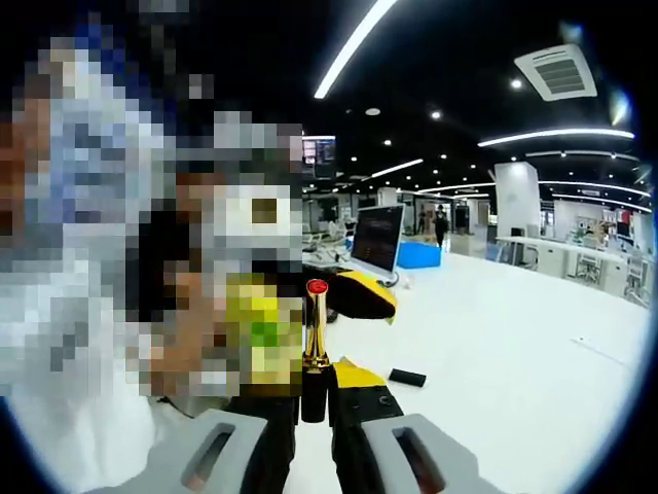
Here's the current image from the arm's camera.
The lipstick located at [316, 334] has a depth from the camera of 9.3 cm.
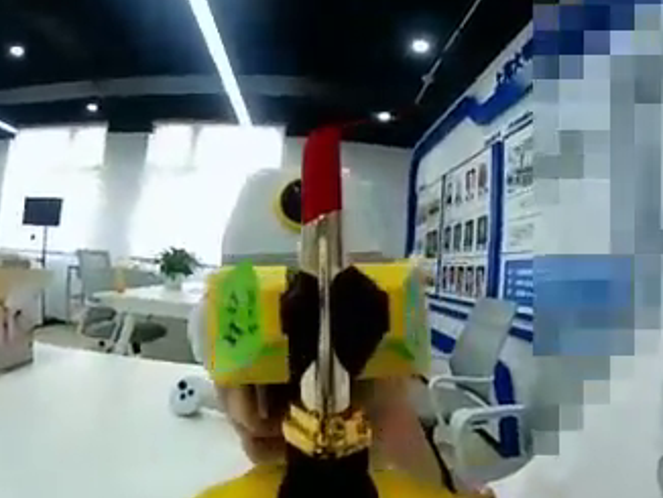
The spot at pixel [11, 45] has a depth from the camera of 294.1 cm.
